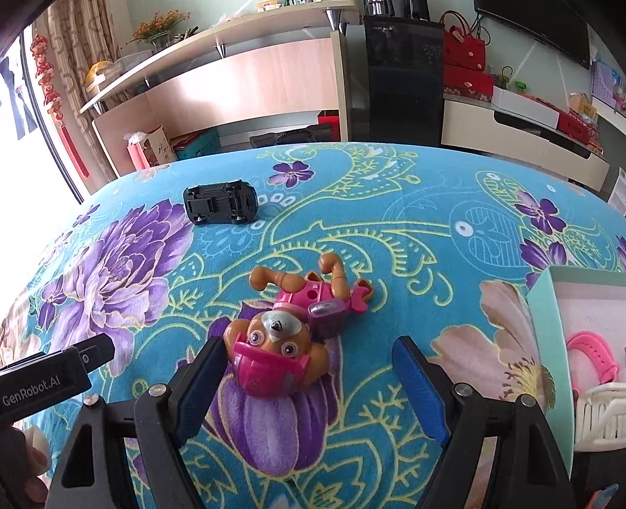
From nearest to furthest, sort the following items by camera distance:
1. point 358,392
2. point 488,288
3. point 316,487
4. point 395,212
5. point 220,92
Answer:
point 316,487 < point 358,392 < point 488,288 < point 395,212 < point 220,92

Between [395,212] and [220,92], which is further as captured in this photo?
[220,92]

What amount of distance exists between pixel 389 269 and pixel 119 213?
329 mm

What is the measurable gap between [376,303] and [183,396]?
0.349ft

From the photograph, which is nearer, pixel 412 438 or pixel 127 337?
pixel 412 438

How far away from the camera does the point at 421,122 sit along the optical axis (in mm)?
923

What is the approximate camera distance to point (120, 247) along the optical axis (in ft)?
0.674

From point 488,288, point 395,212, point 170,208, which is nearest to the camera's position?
point 488,288

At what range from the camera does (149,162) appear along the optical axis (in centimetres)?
103.3

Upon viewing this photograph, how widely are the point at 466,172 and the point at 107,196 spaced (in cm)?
50.8

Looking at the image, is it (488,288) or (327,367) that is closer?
(327,367)

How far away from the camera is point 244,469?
0.261 ft

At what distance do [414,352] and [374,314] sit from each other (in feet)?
0.130

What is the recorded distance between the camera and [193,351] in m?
0.124

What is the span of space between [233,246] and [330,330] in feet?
0.317

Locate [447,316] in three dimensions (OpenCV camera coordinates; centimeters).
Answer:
(7.4, 3.3, 12.1)

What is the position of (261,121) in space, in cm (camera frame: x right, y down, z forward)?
(-31.2, -82.9, 137.2)

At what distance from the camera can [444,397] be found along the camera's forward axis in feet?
0.209

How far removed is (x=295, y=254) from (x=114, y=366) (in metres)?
0.150

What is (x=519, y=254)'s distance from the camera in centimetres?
13.9

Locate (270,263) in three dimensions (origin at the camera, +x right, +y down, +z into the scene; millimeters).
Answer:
(-27, 5, 161)

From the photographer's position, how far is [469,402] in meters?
0.059

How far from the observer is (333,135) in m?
1.179
